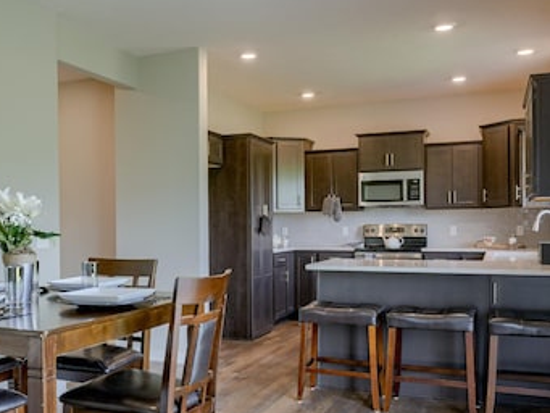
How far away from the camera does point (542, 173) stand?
3475 mm

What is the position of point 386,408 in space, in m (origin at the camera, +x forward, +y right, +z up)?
(3.60, 0.71, -1.30)

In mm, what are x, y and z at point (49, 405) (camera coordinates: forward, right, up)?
(1554, -655, -578)

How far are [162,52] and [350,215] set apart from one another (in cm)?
352

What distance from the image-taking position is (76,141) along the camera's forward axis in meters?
5.92

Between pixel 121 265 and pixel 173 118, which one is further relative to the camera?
pixel 173 118

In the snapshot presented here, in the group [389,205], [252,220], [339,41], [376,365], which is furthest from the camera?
[389,205]

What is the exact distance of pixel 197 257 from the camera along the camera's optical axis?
4794 mm

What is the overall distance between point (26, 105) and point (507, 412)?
375 cm

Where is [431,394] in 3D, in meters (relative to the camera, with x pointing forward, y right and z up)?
(3.91, 1.08, -1.31)

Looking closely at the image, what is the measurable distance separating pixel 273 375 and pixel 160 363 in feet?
3.36

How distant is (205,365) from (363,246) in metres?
5.47

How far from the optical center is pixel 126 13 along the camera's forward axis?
4.11 meters

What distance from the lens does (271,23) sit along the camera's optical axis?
4380 mm

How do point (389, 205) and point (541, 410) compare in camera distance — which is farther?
point (389, 205)

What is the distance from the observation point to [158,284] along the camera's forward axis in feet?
16.2

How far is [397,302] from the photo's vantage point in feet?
13.4

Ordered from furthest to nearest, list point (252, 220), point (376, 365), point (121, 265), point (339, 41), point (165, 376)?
point (252, 220), point (339, 41), point (376, 365), point (121, 265), point (165, 376)

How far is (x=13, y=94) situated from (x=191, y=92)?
5.40 ft

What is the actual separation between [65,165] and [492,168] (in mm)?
4720

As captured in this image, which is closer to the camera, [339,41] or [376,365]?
[376,365]

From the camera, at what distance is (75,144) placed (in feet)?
19.4

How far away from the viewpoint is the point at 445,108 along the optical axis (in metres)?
7.12
